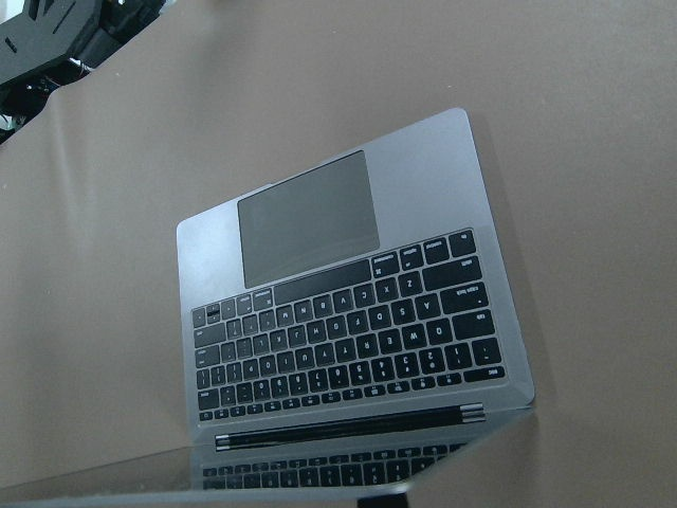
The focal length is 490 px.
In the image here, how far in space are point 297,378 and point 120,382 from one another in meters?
0.23

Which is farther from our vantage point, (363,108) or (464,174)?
(363,108)

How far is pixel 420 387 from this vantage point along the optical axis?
13.32 inches

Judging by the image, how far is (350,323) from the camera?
1.229 feet

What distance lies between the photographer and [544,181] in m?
0.33

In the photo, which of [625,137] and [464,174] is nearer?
[625,137]

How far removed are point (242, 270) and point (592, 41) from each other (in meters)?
0.32

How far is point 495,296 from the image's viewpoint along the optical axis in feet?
1.06

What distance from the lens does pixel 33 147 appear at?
68.9 cm

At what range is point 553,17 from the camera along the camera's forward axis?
1.119 ft

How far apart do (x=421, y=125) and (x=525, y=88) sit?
0.251ft

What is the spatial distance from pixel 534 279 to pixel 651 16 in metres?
0.18

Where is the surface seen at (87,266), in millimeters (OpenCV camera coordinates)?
(-297, 16, 576)

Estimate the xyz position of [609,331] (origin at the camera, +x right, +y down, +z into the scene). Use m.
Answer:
(0.162, 0.048, 0.292)

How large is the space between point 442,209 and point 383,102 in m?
0.11

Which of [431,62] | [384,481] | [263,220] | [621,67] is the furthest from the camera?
[263,220]

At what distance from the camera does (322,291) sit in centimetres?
39.3

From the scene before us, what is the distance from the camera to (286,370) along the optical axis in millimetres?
398

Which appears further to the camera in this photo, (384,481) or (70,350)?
(70,350)

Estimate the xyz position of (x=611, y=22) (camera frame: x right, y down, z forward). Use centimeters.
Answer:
(17.9, -15.1, 32.1)

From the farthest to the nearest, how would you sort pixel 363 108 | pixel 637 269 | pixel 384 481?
1. pixel 363 108
2. pixel 637 269
3. pixel 384 481

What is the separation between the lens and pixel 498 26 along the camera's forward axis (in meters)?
0.36

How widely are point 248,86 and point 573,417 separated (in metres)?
0.40
